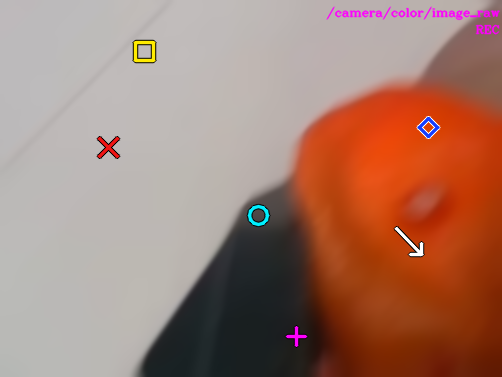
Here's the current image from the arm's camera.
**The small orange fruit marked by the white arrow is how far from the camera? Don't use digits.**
seven centimetres

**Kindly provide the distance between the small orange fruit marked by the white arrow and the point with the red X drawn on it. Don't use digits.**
eighteen centimetres

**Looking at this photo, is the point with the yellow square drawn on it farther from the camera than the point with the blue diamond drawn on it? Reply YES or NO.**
YES

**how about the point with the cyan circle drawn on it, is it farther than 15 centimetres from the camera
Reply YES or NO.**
NO

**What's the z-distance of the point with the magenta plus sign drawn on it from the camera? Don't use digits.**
seven centimetres

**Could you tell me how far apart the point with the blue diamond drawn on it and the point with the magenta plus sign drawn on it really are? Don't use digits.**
three centimetres

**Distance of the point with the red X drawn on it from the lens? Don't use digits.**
twenty-four centimetres

